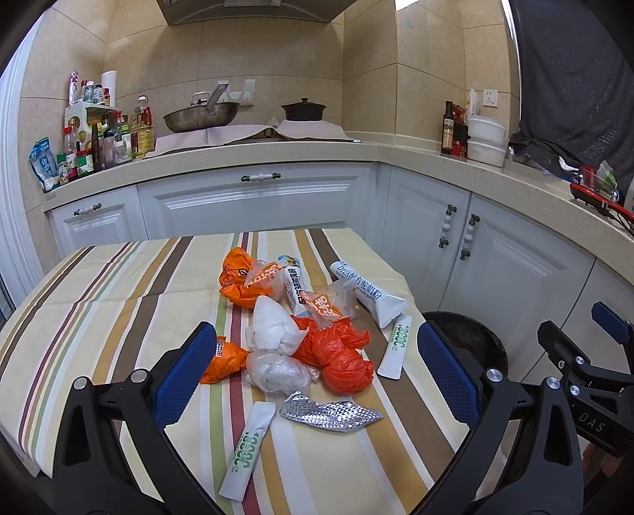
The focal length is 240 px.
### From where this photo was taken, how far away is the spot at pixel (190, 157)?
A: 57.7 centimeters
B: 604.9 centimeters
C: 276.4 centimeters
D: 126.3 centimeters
A

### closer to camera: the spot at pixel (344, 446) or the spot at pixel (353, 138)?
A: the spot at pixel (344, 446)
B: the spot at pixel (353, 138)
A

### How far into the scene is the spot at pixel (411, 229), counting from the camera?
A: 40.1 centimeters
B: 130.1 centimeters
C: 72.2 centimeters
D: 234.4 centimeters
C

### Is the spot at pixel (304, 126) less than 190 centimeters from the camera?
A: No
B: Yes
B

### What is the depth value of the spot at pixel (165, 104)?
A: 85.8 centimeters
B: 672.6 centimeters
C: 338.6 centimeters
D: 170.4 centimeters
A

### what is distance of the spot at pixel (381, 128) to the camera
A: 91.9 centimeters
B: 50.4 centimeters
A

